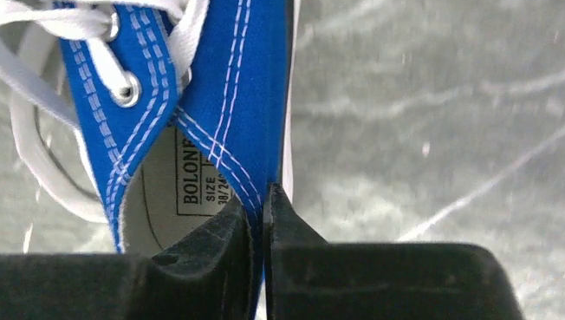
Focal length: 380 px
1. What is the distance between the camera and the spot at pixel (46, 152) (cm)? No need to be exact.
About 18cm.
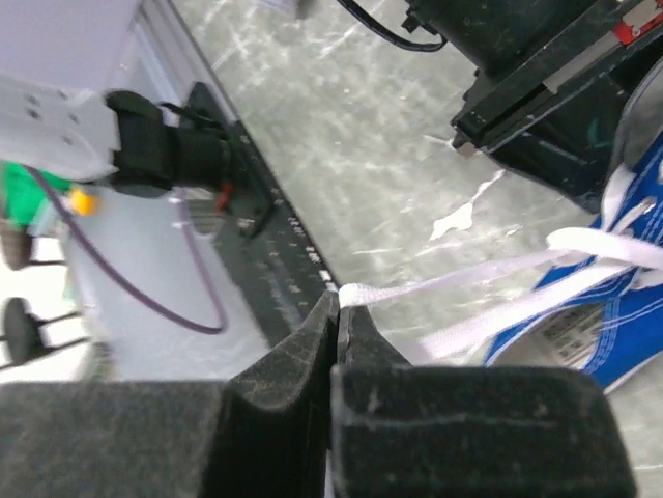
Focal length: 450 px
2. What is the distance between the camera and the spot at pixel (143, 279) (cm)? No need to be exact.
About 68cm.
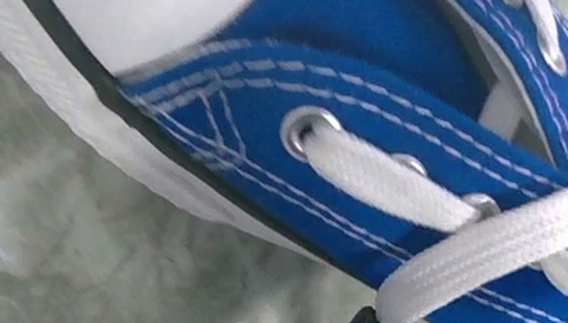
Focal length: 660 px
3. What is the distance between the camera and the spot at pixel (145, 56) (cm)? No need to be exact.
About 10cm.
